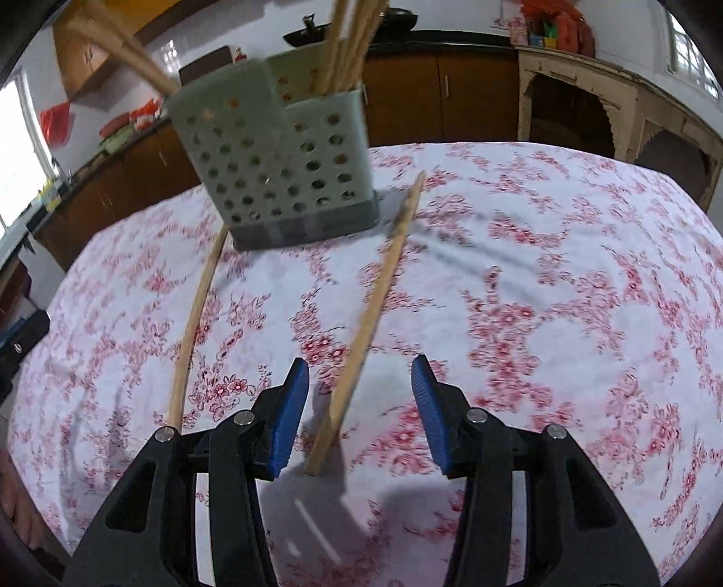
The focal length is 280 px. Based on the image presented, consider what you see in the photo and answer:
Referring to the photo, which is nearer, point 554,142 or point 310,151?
point 310,151

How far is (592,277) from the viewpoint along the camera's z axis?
14.9 cm

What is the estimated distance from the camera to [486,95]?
1.002 meters

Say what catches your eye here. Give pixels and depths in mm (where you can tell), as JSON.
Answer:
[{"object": "pale wooden sideboard", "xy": [589, 86]}, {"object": "grey-green perforated holder", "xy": [289, 172], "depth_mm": 170}]

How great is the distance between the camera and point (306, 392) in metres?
0.114

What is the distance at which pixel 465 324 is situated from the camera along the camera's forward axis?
0.480 feet

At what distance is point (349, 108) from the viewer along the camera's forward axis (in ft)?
0.467

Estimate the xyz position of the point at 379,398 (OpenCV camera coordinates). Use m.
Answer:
(0.009, 0.051, 0.129)

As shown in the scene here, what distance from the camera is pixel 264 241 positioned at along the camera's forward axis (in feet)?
0.708

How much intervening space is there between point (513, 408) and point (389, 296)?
96 millimetres

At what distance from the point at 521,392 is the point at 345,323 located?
104mm

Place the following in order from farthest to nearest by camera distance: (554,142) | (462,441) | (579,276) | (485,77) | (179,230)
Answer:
1. (485,77)
2. (554,142)
3. (179,230)
4. (579,276)
5. (462,441)

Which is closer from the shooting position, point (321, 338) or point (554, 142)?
point (321, 338)

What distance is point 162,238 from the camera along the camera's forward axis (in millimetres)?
280

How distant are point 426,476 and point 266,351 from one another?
4.34 inches

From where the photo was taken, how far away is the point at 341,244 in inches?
8.16

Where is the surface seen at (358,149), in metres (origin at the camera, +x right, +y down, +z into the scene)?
(-0.002, -0.095, 0.167)

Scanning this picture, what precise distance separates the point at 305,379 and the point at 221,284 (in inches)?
5.12
